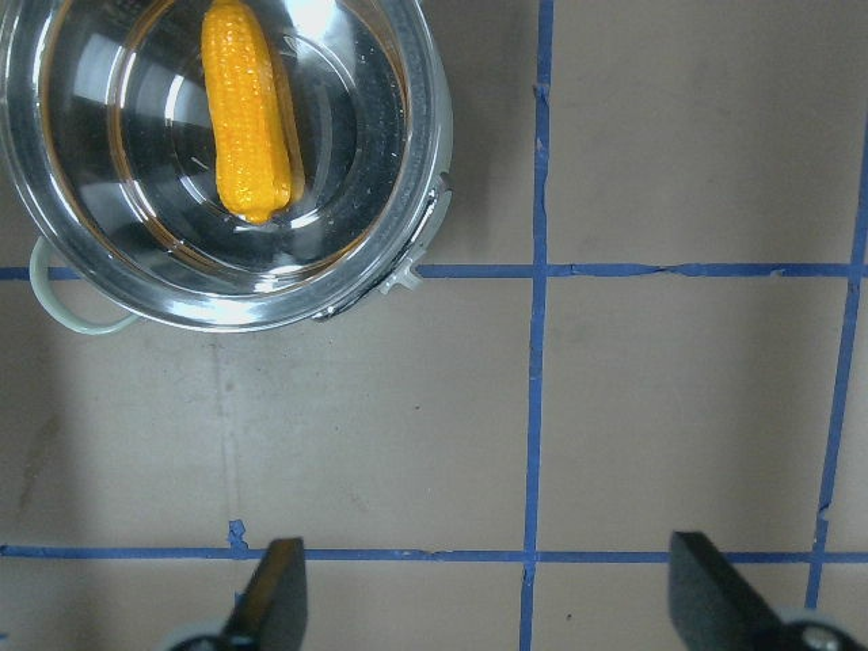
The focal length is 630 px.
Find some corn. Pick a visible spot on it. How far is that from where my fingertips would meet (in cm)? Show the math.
Where the fingertips would meet: pixel (484, 556), depth: about 16.0 cm
Corn: pixel (254, 176), depth: about 39.3 cm
Forward = object depth - fingertip depth = 39.3 - 16.0 = 23.3 cm
Right of the fingertips: about -12.9 cm
Down from the fingertips: about -15.1 cm
Straight-line distance = sqrt(forward^2 + right^2 + down^2) = sqrt(23.3^2 + (-12.9)^2 + (-15.1)^2) = 30.6 cm
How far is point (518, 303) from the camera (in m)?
0.479
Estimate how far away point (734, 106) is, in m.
0.446
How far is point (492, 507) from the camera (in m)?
0.513
